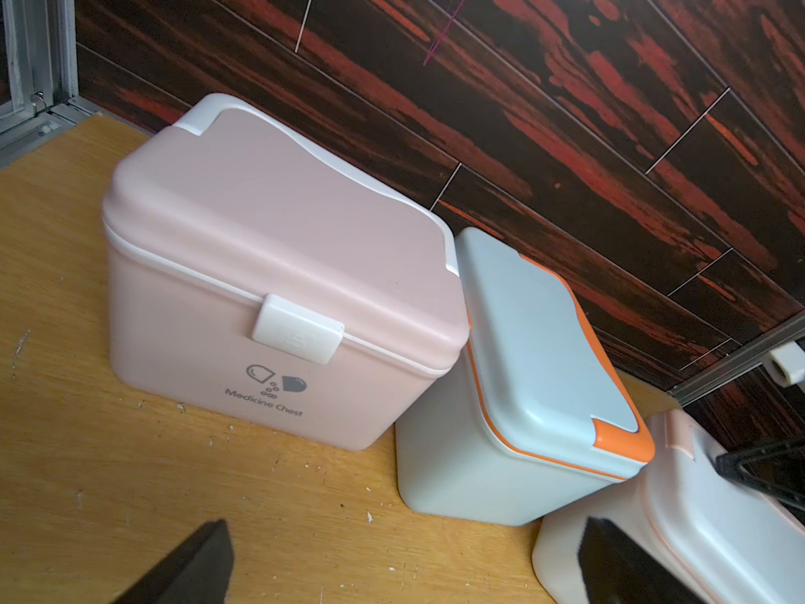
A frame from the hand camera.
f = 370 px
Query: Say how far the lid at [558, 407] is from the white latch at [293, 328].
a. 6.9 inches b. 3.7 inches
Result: a
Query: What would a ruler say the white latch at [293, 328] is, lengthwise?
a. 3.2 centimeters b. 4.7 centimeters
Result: b
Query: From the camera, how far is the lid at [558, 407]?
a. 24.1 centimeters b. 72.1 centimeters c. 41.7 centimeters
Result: a
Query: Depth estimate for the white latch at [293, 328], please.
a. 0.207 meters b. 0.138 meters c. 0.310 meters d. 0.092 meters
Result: a
